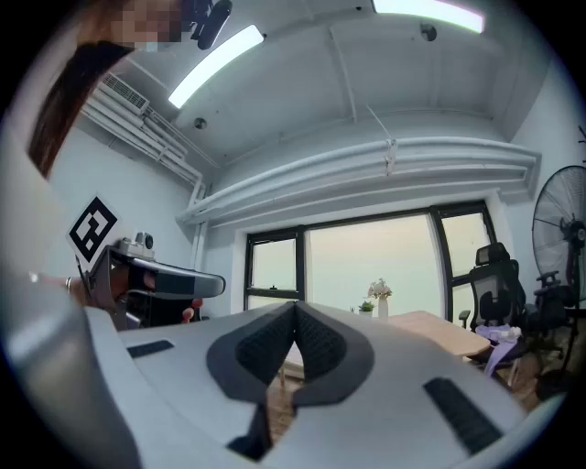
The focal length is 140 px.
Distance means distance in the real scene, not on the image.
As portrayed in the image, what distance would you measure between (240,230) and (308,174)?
4.409 feet

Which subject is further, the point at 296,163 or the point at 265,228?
the point at 265,228

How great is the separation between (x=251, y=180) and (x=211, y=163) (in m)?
1.884

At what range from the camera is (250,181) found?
4.344ft

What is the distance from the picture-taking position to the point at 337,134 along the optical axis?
64.64 inches

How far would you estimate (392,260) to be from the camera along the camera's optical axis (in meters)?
1.392

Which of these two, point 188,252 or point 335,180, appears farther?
point 188,252

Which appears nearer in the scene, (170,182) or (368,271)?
(368,271)

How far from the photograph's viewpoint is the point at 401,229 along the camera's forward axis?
1435 millimetres

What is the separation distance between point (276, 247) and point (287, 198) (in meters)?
0.744

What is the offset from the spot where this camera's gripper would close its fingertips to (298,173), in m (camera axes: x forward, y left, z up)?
(1.082, -0.027, 0.602)

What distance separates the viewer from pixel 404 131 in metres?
1.261

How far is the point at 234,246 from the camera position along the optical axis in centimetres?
195.1

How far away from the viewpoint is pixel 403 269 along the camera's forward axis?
1315 millimetres

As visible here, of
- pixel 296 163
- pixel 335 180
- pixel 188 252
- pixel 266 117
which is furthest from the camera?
pixel 188 252

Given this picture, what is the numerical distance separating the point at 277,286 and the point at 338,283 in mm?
833

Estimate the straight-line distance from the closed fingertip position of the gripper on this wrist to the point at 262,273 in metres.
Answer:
2.061

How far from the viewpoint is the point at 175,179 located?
1.938m

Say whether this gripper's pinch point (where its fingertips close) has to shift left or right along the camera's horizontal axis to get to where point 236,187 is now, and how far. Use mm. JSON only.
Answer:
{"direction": "left", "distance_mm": 638}

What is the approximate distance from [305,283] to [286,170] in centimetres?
129.2

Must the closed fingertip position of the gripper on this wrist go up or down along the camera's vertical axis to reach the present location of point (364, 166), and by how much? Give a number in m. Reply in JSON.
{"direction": "up", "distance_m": 0.670}

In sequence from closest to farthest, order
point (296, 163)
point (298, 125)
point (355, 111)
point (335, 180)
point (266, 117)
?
point (296, 163), point (335, 180), point (355, 111), point (266, 117), point (298, 125)

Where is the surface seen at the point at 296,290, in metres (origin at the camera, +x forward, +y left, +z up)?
(1.685, -0.004, -0.719)

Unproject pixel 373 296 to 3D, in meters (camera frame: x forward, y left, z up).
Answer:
(0.930, -0.592, -0.476)

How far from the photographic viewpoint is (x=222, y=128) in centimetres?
178.2

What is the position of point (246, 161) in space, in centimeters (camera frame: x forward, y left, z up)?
(222.4, 87.4, 129.5)

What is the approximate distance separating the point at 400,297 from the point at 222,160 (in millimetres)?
3662
